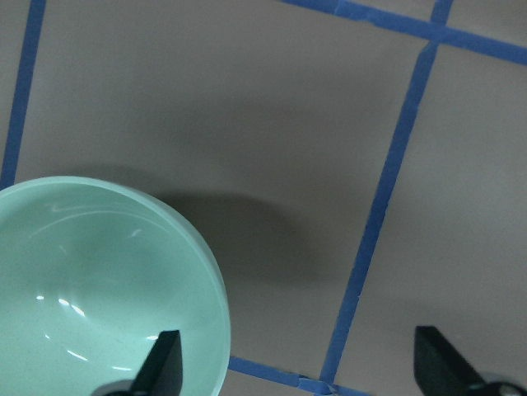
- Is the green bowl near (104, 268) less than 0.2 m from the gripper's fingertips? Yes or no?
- Yes
